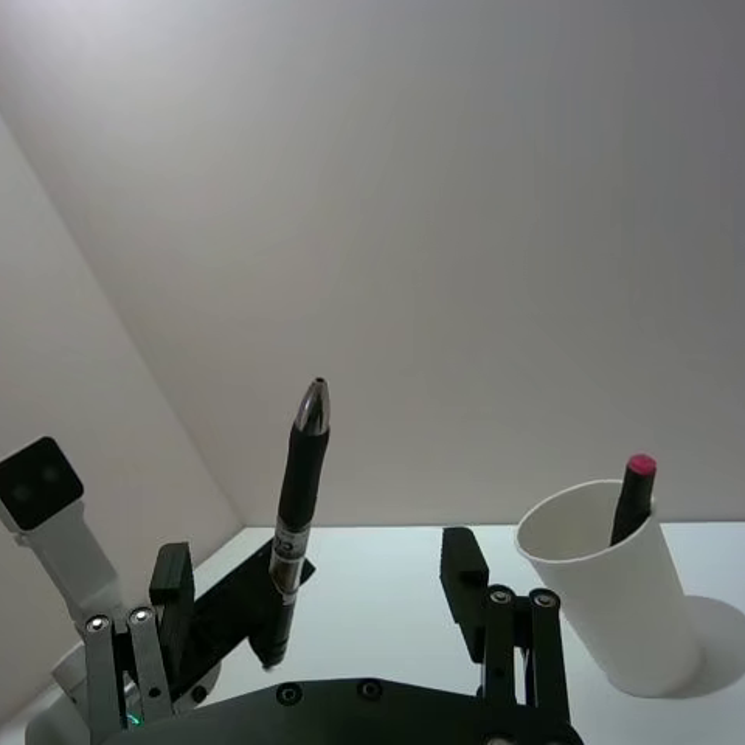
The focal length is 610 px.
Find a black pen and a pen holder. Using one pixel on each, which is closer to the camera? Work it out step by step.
Black pen: at (311, 427), depth ≈ 17.5 cm
Pen holder: at (621, 593), depth ≈ 34.5 cm
Comparison: 17.5 < 34.5
Answer: black pen
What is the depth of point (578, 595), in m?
0.358
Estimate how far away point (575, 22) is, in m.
0.392
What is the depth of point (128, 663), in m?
0.137
